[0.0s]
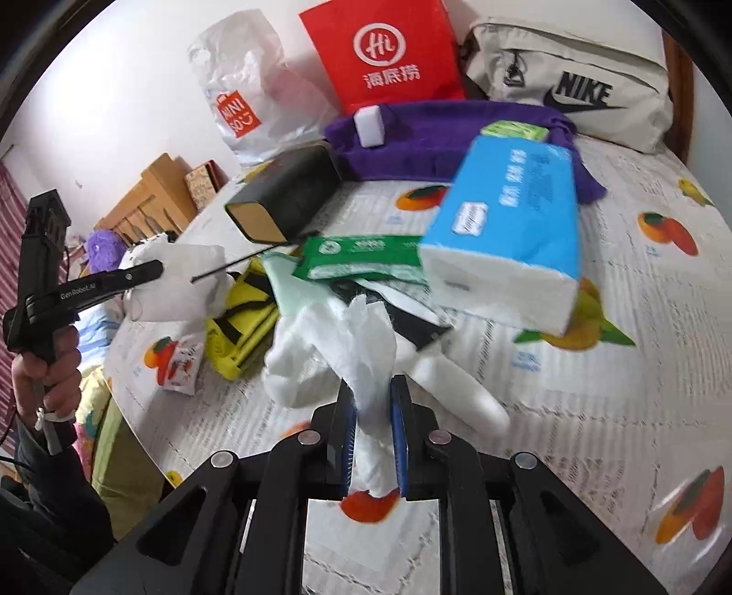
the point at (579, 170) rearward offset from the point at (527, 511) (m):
0.141
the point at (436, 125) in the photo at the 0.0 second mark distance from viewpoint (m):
0.360
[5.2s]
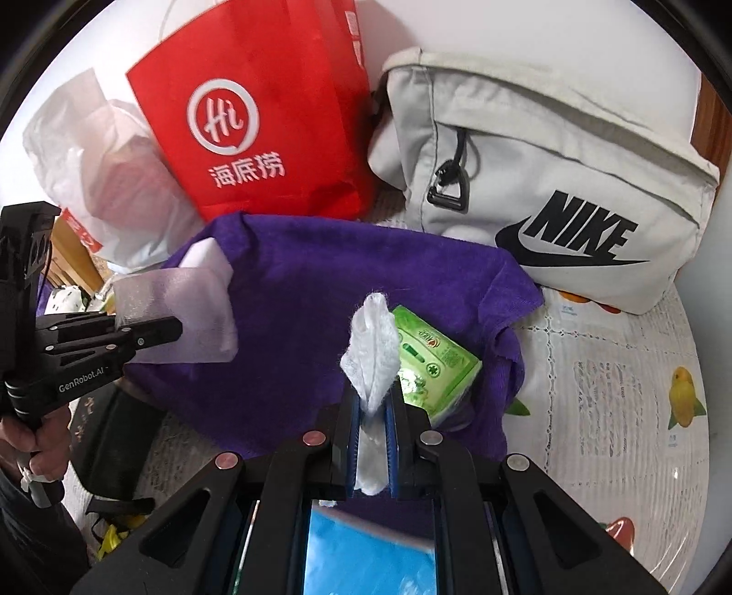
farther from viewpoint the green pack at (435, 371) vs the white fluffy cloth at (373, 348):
green pack
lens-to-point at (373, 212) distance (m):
0.313
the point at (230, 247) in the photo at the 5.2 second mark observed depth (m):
0.285
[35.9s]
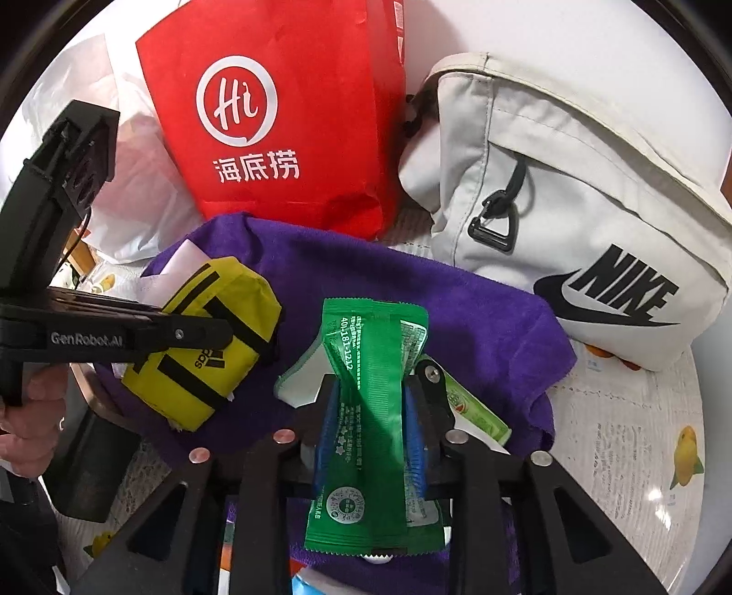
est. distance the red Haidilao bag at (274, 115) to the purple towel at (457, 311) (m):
0.204
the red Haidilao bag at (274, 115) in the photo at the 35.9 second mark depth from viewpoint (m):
0.166
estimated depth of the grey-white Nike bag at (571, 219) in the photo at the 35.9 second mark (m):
0.132
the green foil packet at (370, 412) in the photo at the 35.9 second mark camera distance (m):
0.105
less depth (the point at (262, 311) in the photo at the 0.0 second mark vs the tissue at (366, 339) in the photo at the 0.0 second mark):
tissue at (366, 339) in the photo at the 0.0 second mark
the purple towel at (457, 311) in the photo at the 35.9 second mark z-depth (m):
0.198
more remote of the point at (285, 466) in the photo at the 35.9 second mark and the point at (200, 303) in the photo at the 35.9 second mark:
point at (200, 303) in the photo at the 35.9 second mark
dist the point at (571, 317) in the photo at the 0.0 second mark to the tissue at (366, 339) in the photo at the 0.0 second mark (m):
0.135
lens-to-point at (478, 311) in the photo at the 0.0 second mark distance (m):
0.166
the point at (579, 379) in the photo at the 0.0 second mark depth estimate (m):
0.126
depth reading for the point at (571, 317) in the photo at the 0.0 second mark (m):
0.148
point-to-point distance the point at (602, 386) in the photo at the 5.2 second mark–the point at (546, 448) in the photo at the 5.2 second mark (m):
0.075
